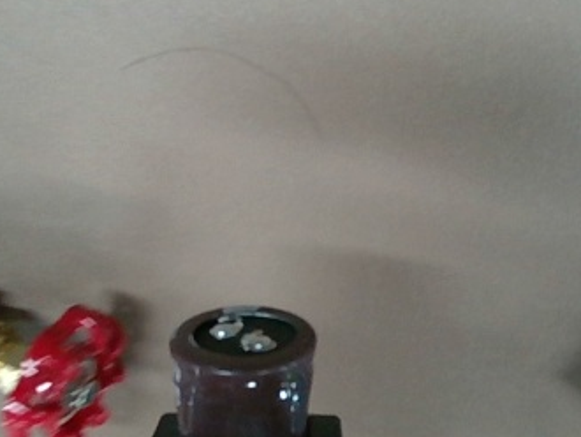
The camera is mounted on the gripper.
Distance from camera to the spot at (x=125, y=113): does it exceed 40 cm? No.
Distance from camera to the spot at (x=175, y=296): does it exceed 50 cm? No.
Distance from camera to the spot at (x=157, y=76): does it exceed 31 cm? No.
Distance from camera to the spot at (x=194, y=249): does it exceed 50 cm? No.
Distance from camera to the spot at (x=530, y=215): does it exceed 50 cm? No.
Distance from camera to the spot at (x=203, y=140): does it exceed 9 cm? Yes.
